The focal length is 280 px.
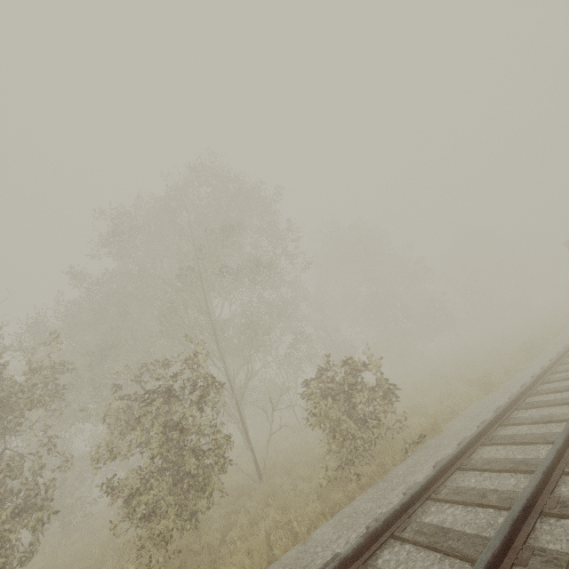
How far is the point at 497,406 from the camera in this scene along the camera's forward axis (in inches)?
298

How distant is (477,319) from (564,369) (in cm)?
3032

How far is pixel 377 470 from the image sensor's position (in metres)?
6.46

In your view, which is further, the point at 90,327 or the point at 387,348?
the point at 387,348

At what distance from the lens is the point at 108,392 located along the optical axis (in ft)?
43.8

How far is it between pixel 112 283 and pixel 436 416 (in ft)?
57.8

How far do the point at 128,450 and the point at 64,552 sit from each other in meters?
8.53

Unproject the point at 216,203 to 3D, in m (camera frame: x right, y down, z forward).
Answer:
(-4.82, -5.77, 20.17)

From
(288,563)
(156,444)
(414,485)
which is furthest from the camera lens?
(156,444)

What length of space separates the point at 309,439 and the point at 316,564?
10.2 meters

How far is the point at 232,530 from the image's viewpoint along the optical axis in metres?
7.02

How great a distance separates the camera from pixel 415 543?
144 inches

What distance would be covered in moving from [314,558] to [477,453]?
3.52 m

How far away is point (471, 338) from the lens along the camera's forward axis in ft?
111

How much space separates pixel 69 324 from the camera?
1529 centimetres

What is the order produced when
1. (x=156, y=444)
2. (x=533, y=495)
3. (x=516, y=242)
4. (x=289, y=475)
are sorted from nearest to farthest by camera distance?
(x=533, y=495)
(x=156, y=444)
(x=289, y=475)
(x=516, y=242)

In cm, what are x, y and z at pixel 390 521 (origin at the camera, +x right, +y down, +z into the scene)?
(153, 342, 410)

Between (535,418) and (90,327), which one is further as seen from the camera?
(90,327)

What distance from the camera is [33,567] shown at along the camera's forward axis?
9.94 m

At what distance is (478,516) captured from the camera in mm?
3768

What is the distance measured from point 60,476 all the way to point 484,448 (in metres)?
18.7

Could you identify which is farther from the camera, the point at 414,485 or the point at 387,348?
the point at 387,348
